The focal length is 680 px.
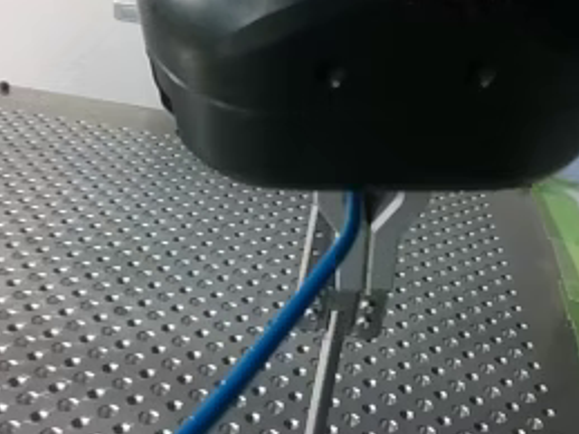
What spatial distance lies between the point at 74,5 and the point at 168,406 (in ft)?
3.12

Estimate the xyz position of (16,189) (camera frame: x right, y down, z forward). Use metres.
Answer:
(-0.206, -0.021, 0.525)

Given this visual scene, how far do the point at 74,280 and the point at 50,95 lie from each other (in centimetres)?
34.0

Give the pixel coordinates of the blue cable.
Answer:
[253, 359]

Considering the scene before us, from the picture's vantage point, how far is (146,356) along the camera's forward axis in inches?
14.74

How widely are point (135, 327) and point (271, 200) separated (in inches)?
7.69

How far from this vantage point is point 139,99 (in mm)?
1177

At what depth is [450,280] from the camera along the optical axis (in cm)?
48.0

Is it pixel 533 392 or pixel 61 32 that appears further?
pixel 61 32

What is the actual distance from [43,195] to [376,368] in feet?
0.95

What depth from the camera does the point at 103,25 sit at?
3.753 ft

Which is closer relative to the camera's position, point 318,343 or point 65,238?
point 318,343

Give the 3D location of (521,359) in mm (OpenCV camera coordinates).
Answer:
(142, 87, 408)

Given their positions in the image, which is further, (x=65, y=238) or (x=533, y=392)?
(x=65, y=238)

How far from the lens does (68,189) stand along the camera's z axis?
0.53m

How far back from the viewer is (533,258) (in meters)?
0.52

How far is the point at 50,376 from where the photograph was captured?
1.157ft

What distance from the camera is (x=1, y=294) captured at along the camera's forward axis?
40.8 cm
